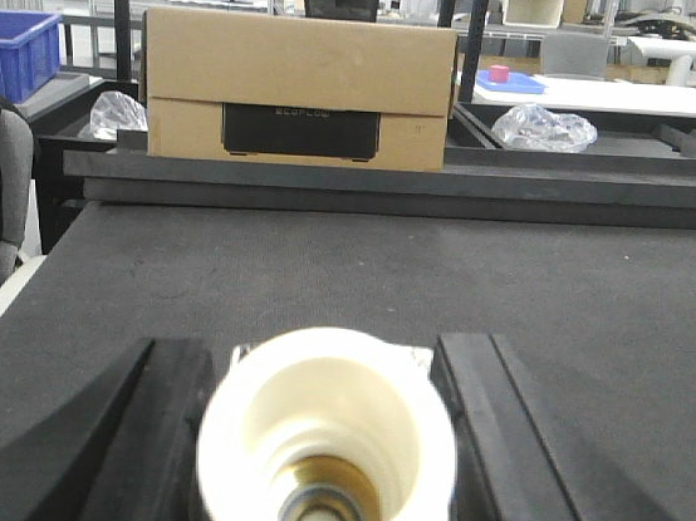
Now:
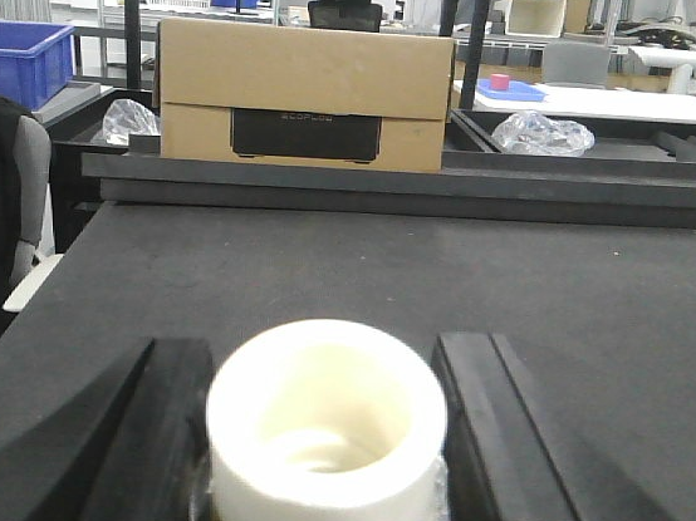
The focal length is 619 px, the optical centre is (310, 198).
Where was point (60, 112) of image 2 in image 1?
[47, 104]
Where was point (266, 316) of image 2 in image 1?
[259, 329]
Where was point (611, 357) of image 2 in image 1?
[625, 372]
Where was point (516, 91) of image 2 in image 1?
[516, 82]
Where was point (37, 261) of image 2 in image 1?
[20, 263]
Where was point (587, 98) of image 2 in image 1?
[586, 90]
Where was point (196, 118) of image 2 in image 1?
[185, 114]
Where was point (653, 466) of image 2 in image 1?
[675, 496]
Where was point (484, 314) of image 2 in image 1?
[490, 325]
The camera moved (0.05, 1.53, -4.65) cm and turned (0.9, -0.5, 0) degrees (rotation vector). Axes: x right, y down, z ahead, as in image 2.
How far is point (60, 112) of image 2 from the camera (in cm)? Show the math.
Same point in image 1: (47, 104)
Lens distortion: small
With the camera's turn undone = (47, 104) rotated by (-0.9, 0.5, 0) degrees = (54, 114)
Shift in x = 54 - 60 = -6 px, too small to triangulate
Depth: about 147.0 cm
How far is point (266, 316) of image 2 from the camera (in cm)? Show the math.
Same point in image 1: (259, 329)
Lens distortion: small
With the camera's turn undone = (259, 329) rotated by (-0.9, 0.5, 0) degrees = (264, 339)
Shift in y = 339 - 316 = 23 px
Pixels from centre = 339 - 198 = 141 px
Depth = (focal length * move down - pixels from centre * move ahead) / shift = (619 * 1.53 - 141 * (-4.65)) / 23 = (947.07 - (-655.65)) / 23 = 1602.72 / 23 = 69.7 cm
